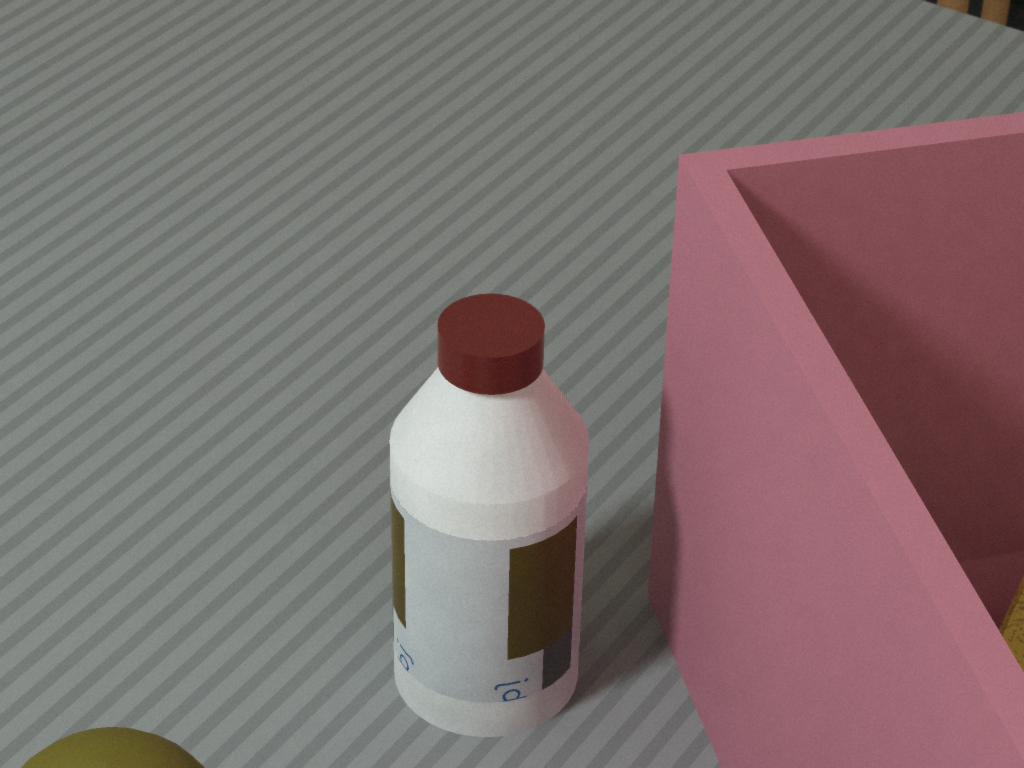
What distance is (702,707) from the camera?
71.9cm

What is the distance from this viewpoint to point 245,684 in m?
0.732

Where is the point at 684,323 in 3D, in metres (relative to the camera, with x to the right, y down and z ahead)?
(0.050, -0.018, 0.680)

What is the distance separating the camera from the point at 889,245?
687 millimetres

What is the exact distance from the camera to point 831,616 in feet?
1.930

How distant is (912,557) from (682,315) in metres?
0.167

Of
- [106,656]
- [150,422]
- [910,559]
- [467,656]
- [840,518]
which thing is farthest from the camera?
[150,422]

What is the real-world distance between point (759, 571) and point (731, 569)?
0.026 meters

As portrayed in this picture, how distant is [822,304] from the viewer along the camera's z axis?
0.695 meters

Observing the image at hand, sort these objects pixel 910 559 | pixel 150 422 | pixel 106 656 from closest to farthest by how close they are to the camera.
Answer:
pixel 910 559
pixel 106 656
pixel 150 422

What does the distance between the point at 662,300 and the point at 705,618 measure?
8.63 inches

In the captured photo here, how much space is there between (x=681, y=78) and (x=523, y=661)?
39.8 centimetres

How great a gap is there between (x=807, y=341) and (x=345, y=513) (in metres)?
0.247

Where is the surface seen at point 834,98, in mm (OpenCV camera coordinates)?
(139, -123, 1015)

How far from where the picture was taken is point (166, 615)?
2.479ft

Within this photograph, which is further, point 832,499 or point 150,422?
point 150,422

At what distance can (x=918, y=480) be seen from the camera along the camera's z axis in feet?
2.460

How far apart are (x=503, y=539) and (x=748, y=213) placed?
4.56 inches

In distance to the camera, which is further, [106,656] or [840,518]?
[106,656]

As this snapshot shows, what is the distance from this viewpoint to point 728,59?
1.040 metres

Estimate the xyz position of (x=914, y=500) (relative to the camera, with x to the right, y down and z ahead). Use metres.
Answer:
(0.093, 0.027, 0.546)

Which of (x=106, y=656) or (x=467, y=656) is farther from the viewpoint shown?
(x=106, y=656)

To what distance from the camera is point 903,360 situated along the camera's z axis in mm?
717
